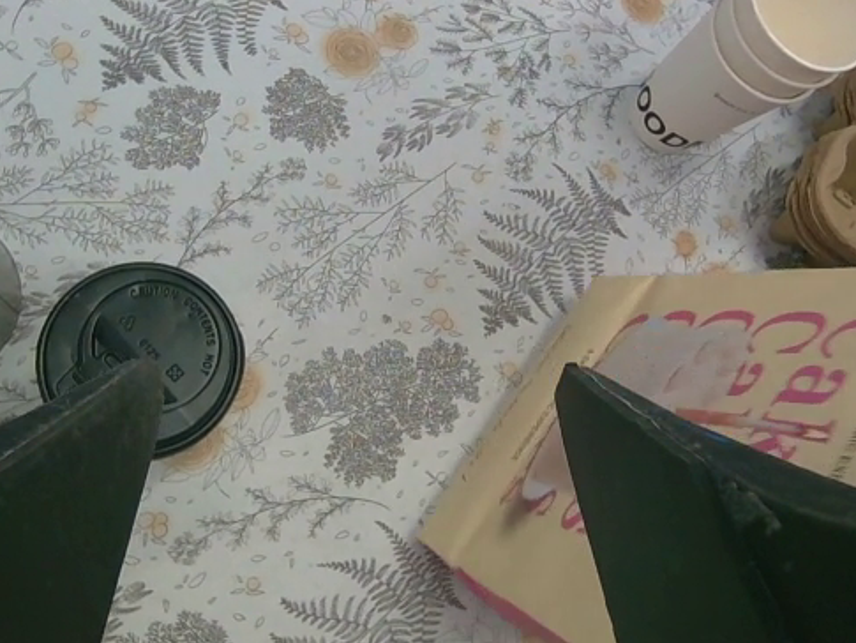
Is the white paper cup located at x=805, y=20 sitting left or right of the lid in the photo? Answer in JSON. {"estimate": "right"}
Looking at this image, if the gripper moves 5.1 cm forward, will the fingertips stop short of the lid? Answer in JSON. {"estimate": true}
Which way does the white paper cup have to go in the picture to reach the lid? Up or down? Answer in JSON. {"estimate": "down"}
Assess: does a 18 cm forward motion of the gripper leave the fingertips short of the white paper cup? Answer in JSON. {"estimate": true}
